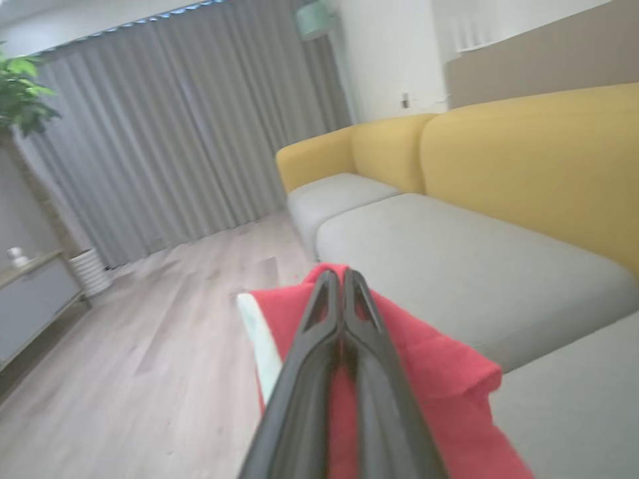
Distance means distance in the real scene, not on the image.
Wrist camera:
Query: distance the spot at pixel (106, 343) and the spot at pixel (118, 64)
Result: 2.58 metres
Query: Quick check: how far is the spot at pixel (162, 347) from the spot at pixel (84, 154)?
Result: 2.56 metres
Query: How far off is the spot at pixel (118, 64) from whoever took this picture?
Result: 3.08 metres
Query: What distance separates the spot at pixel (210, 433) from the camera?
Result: 1.05 metres
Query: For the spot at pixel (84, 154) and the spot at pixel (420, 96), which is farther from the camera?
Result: the spot at pixel (84, 154)
